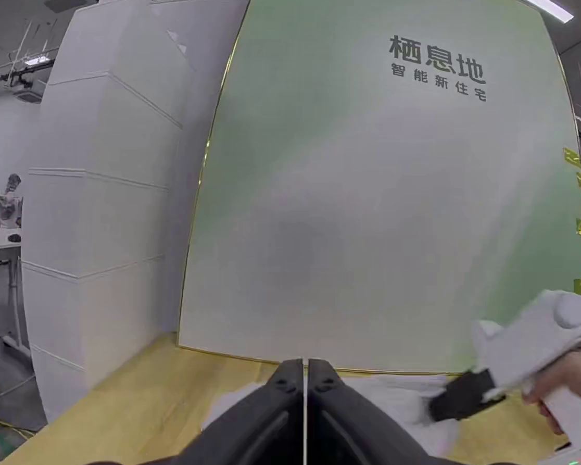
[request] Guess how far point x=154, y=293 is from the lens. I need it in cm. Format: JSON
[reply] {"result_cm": 60.5}
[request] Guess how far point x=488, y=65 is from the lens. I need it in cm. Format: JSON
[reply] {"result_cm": 66.8}
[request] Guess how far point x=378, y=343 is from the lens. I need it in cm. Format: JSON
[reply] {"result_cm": 62.5}
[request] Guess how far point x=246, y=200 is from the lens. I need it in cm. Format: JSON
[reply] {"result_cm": 64.4}
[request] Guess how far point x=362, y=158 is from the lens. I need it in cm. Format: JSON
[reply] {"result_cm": 64.9}
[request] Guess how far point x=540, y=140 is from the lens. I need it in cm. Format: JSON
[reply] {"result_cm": 65.7}
